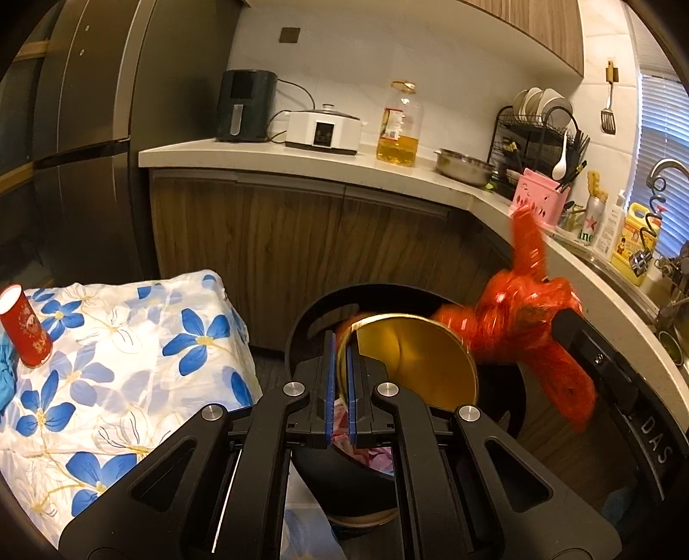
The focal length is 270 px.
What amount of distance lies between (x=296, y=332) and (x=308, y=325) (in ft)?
0.11

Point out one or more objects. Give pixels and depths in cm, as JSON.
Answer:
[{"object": "red paper cup", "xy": [409, 362], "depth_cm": 13.7}, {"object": "bin", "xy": [327, 310], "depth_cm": 26.8}, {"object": "red plastic bag", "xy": [521, 318], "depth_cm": 11.7}, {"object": "flowered cloth", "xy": [142, 353], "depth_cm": 23.0}]

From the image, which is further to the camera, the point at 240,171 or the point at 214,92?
the point at 214,92

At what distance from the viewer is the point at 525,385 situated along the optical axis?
0.18 m

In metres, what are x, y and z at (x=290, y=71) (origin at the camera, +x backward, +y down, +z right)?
(-0.898, -0.907, -0.226)

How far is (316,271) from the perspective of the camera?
77.0cm

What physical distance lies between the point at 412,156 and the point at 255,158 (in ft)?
1.97

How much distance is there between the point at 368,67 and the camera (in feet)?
2.94

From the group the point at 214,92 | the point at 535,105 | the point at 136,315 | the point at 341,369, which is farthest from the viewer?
the point at 214,92

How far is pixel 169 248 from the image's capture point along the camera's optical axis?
2.417 feet

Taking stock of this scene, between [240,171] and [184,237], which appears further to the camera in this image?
[184,237]

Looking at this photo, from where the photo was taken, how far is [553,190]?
49.2 cm

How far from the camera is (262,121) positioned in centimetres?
85.6

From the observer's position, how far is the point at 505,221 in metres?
0.46

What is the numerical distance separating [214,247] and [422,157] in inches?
37.46

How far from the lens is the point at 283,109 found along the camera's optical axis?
988mm

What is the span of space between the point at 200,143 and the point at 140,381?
84.4cm

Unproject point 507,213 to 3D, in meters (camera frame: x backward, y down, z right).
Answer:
(-0.482, -0.133, 0.363)
